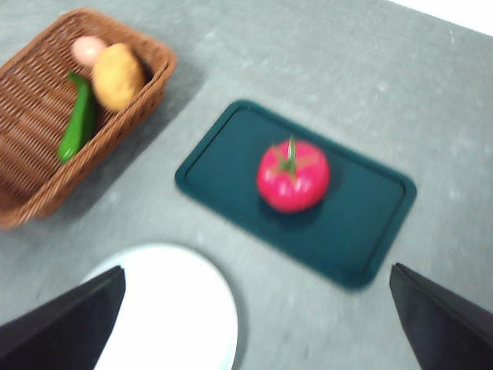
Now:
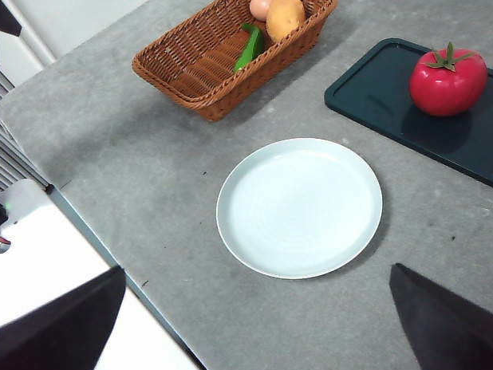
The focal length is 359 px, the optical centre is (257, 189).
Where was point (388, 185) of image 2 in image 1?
[244, 295]
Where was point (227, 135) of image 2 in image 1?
[62, 239]
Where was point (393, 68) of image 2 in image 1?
[245, 139]
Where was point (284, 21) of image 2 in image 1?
[114, 89]
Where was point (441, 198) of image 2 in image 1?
[295, 307]
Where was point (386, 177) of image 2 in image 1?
[242, 284]
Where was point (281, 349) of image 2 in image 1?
out of view
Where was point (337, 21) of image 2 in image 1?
[184, 66]
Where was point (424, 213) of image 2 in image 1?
[279, 327]
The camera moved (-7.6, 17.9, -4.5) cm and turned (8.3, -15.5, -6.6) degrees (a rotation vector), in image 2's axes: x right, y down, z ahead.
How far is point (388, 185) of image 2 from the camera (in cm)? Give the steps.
In image 1: (244, 295)
Lens distortion: small
Without the rotation = (244, 295) rotated by (-8.3, 15.5, 6.6) degrees = (328, 361)
Disparity in y = 361 - 185 = 176 px
Pixels from centre = 361 - 189 = 172 px
Depth = (focal length * move down - pixels from centre * move ahead) / disparity = (359 * 17.9 - 172 * (-4.5)) / 176 = (6426.1 - (-774)) / 176 = 7200.1 / 176 = 40.9 cm
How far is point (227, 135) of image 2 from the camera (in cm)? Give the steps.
In image 1: (62, 239)
Lens distortion: small
Without the rotation = (62, 239) rotated by (-8.3, 15.5, 6.6) degrees = (164, 270)
Disparity in y = 270 - 135 = 135 px
Pixels from centre = 270 - 189 = 81 px
Depth = (focal length * move down - pixels from centre * move ahead) / disparity = (359 * 17.9 - 81 * (-4.5)) / 135 = (6426.1 - (-364.5)) / 135 = 6790.6 / 135 = 50.3 cm
